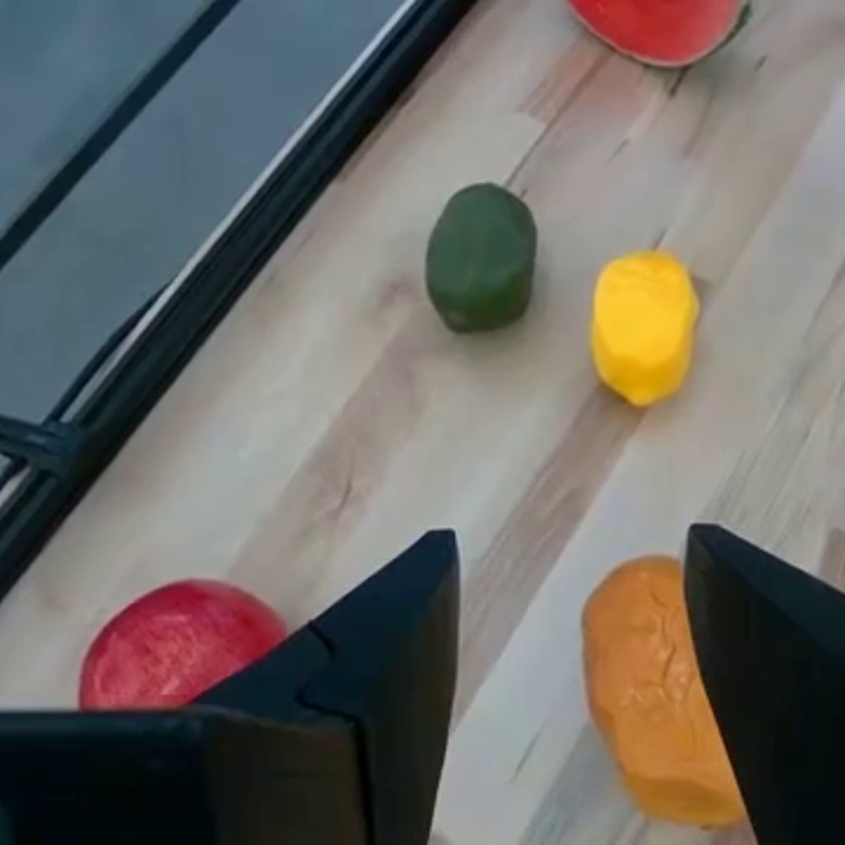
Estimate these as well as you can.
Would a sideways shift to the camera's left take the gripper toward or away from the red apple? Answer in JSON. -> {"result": "toward"}
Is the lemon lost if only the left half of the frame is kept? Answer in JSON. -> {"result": "yes"}
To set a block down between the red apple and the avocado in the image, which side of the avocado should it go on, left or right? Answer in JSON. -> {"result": "left"}
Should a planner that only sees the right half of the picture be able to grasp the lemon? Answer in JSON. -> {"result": "yes"}
